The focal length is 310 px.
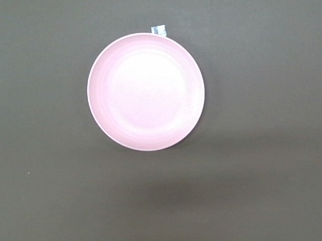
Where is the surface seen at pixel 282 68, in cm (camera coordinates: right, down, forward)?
(21.0, -9.1, 52.7)

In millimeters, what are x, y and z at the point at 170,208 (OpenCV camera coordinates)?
(19, 168, 588)

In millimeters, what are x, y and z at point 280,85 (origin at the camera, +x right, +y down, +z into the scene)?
(208, -62, 532)

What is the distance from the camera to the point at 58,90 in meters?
0.57

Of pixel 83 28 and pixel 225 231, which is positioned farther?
pixel 225 231

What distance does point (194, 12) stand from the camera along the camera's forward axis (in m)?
0.53

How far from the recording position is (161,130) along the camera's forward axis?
555 millimetres

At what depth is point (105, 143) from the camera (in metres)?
0.58

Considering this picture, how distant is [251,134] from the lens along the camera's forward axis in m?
0.55

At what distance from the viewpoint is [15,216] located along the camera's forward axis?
2.035ft

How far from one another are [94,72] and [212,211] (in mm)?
330

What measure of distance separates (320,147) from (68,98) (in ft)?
1.51

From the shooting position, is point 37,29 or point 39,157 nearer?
point 37,29

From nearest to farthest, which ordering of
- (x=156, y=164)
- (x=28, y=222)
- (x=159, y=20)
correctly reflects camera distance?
1. (x=159, y=20)
2. (x=156, y=164)
3. (x=28, y=222)

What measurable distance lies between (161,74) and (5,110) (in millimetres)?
284

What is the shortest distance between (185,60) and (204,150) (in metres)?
0.16

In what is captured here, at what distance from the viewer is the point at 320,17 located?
1.663 ft

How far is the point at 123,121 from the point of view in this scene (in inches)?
21.95

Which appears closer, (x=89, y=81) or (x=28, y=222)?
(x=89, y=81)

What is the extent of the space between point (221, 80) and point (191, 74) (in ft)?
0.18

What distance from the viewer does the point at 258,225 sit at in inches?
22.77

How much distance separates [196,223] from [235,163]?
0.462ft

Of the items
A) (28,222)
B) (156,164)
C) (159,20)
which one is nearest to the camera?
(159,20)
